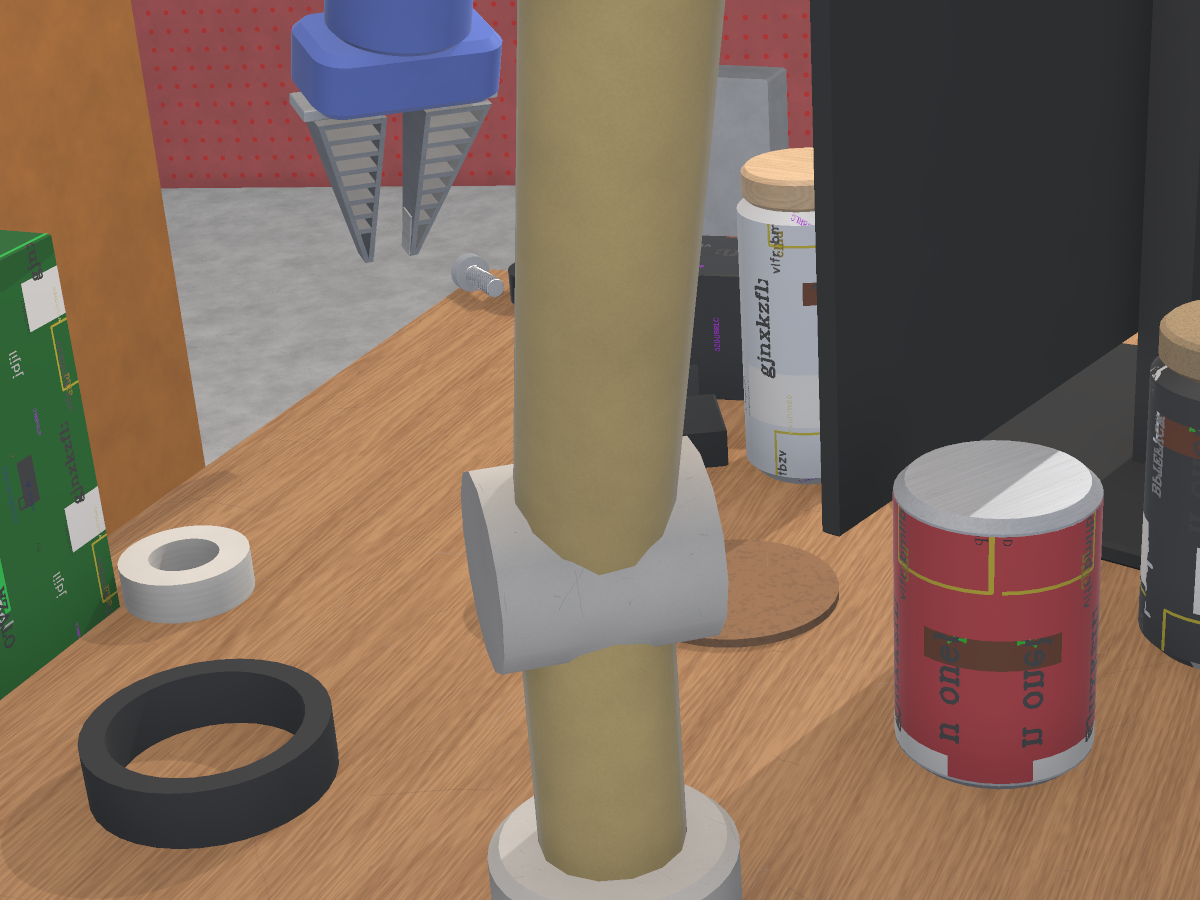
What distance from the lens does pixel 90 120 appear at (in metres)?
2.307

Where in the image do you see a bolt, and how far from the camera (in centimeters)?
(475, 275), 125.5 centimeters

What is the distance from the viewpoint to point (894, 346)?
0.772 metres

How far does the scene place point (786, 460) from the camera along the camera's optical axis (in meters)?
0.978

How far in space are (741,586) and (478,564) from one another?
281mm

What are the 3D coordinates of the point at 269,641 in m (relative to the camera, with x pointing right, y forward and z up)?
(-0.143, 0.879, -0.083)

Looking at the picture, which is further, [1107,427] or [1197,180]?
[1107,427]

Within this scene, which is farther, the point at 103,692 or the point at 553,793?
the point at 103,692

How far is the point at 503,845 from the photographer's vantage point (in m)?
0.670

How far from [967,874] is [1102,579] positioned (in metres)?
0.224

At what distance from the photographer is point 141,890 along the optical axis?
2.360ft

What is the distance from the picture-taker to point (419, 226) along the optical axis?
105.4 cm

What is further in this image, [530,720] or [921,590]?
[921,590]

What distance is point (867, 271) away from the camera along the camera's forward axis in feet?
2.444

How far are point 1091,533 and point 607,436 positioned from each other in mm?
233

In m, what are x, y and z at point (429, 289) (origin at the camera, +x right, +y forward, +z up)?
(-0.298, 3.556, 0.281)

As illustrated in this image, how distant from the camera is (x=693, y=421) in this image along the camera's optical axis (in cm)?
101.2

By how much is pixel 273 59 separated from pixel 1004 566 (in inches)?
140.66
